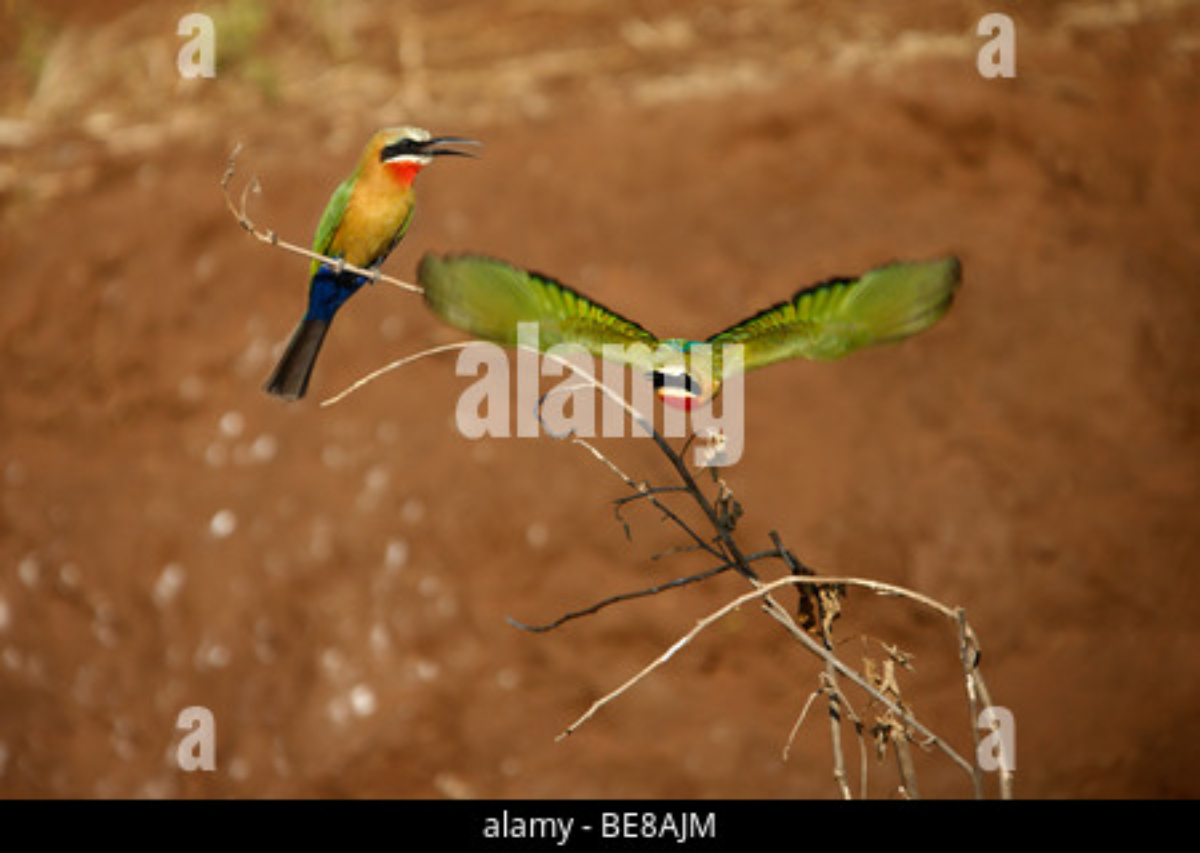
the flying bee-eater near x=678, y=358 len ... 28.4 centimetres
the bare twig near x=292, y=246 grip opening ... 0.5 centimetres
